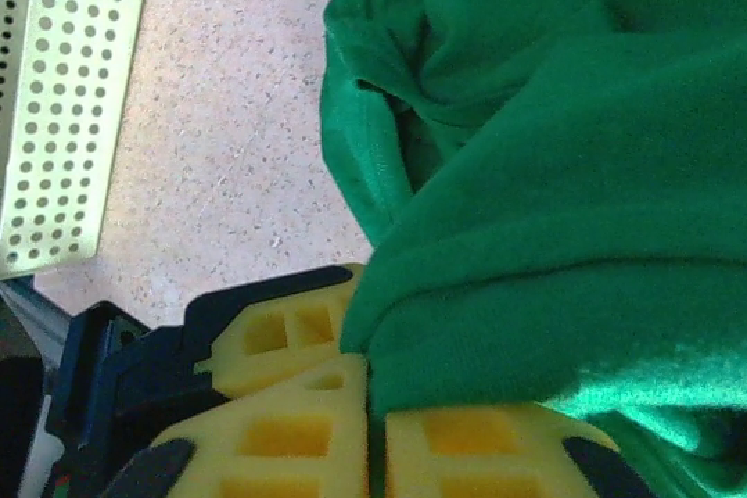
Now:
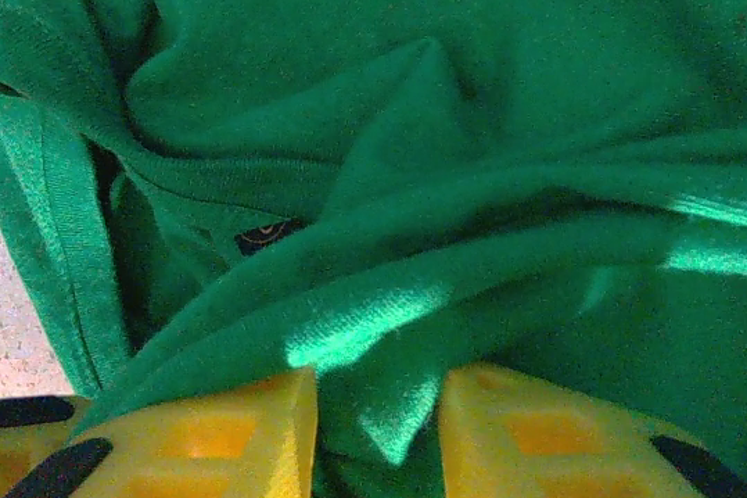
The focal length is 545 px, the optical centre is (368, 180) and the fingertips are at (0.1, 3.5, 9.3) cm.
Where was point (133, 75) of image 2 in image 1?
[423, 67]
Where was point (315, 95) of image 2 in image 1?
[528, 50]
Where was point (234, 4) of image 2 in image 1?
[476, 12]
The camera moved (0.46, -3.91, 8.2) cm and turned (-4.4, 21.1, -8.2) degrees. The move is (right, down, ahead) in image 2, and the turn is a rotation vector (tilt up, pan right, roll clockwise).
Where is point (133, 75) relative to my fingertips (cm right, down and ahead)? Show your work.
Match in image 1: (423, 67)
Lens distortion: small
With the camera's turn undone = (423, 67) rotated by (4.4, -21.1, 8.2) degrees = (238, 13)
Parallax in x = 238 - 133 = 105 px
Pixels from centre = 238 - 368 = -130 px
Depth = (focal length * move right - pixels from centre * move ahead) / parallax = (545 * 0.46 - (-130) * 8.2) / 105 = (250.7 - (-1066)) / 105 = 1316.7 / 105 = 12.5 cm
Right of the camera = (x - centre x) * depth / focal length = (133 - 368) * 12.5 / 545 = -5.4 cm
Down from the camera = (y - centre y) * depth / focal length = (75 - 180) * 12.5 / 545 = -2.4 cm
Offset = (right, down, depth) - fingertips = (-5.4, -2.4, 12.5) - (0.1, 3.5, 9.3) = (-5.5, -5.9, 3.2) cm
Between the fingers? no
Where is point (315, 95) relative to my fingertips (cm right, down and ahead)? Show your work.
Match in image 1: (528, 50)
Lens distortion: small
With the camera's turn undone = (528, 50) rotated by (4.4, -21.1, 8.2) degrees = (344, 21)
Parallax in y = 21 - 95 = -74 px
Pixels from centre = 21 - 180 = -159 px
Depth = (focal length * move down - pixels from centre * move ahead) / parallax = (545 * (-3.91) - (-159) * 8.2) / (-74) = (-2130.95 - (-1303.8)) / (-74) = -827.15 / (-74) = 11.2 cm
Right of the camera = (x - centre x) * depth / focal length = (315 - 368) * 11.2 / 545 = -1.1 cm
Down from the camera = (y - centre y) * depth / focal length = (95 - 180) * 11.2 / 545 = -1.7 cm
Offset = (right, down, depth) - fingertips = (-1.1, -1.7, 11.2) - (0.1, 3.5, 9.3) = (-1.2, -5.2, 1.9) cm
Between the fingers? no
